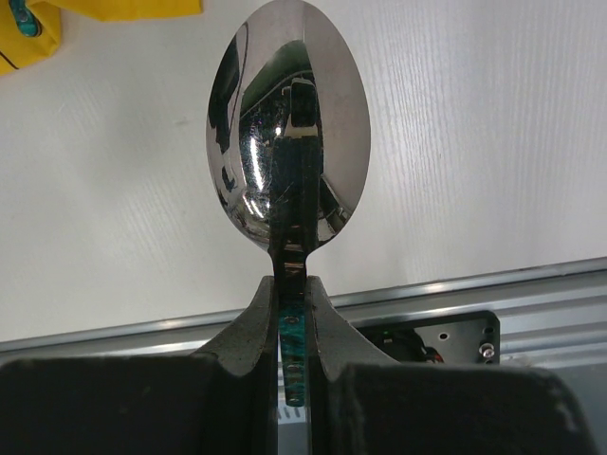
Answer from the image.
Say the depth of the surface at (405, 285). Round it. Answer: Its depth is about 0.33 m.
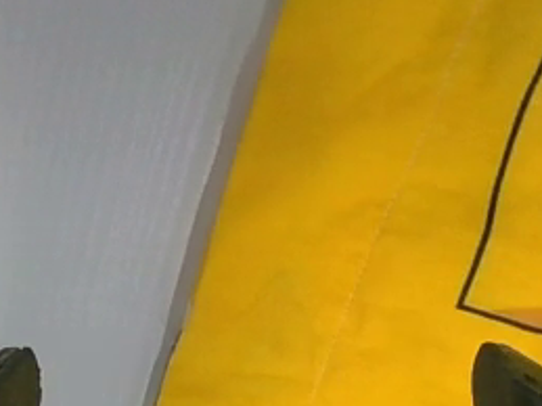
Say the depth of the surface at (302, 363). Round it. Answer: Its depth is about 0.23 m.
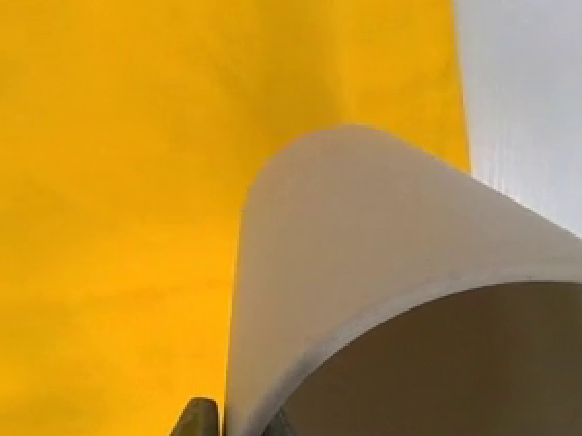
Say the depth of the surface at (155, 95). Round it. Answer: Its depth is about 0.30 m.
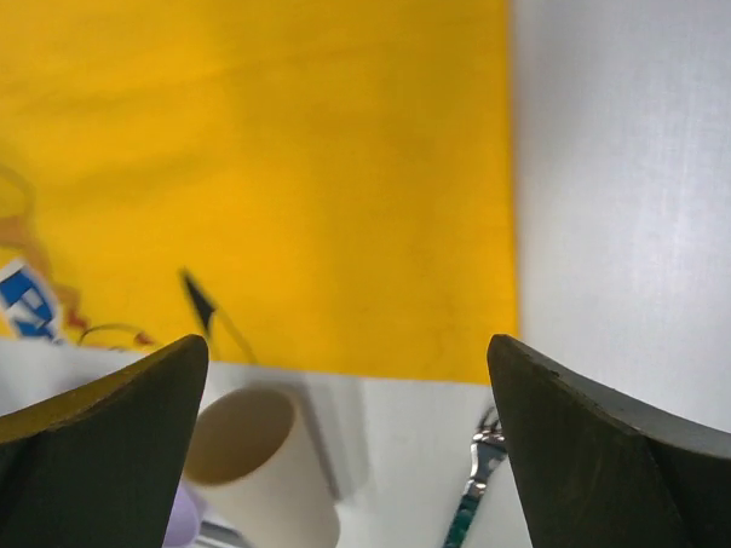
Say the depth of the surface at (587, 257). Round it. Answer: Its depth is about 0.22 m.
